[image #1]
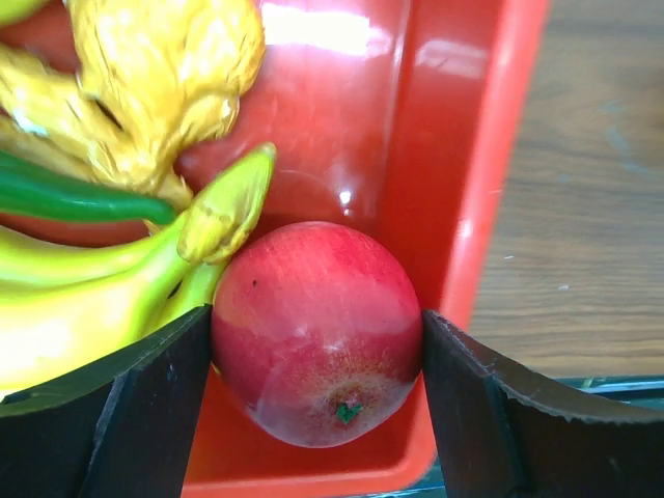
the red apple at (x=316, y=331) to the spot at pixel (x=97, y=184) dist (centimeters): 10.9
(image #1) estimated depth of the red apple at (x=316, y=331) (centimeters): 11.4
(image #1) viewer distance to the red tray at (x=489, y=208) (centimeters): 13.6
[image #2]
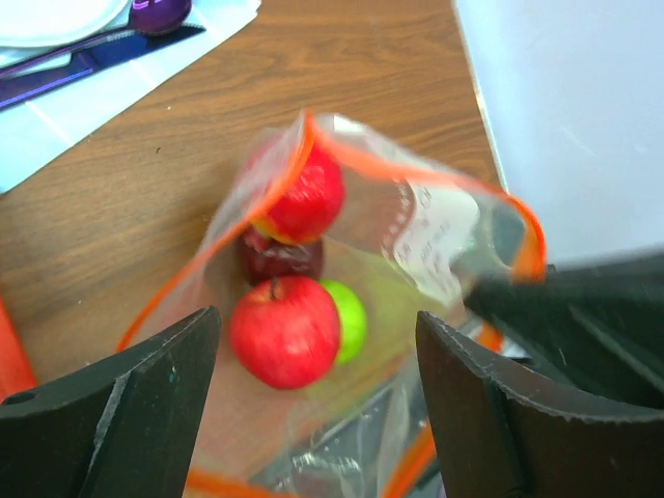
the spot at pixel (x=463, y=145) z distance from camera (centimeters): 58.3
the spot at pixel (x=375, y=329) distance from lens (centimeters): 45.6
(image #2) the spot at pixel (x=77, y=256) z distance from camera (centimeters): 30.1
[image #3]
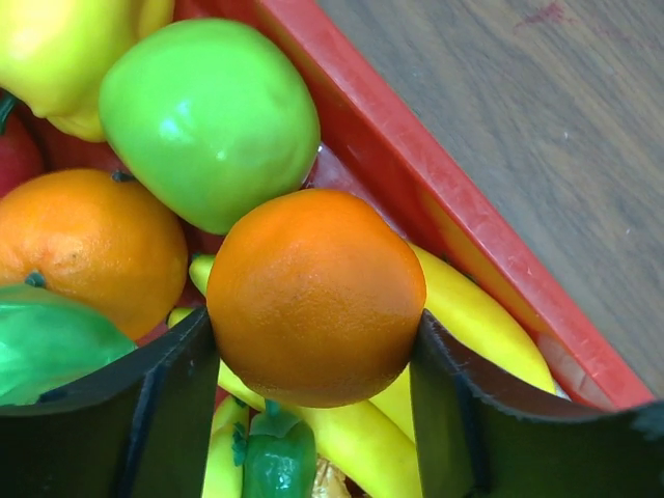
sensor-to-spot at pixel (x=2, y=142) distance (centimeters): 16.2
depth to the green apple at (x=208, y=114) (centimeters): 13.1
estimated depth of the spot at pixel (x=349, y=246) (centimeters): 11.1
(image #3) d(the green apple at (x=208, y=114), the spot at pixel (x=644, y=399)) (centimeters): 18.9
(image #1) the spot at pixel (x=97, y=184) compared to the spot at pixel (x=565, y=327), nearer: spot at pixel (x=97, y=184)
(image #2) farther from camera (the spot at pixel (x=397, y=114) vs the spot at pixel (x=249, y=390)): spot at pixel (x=397, y=114)
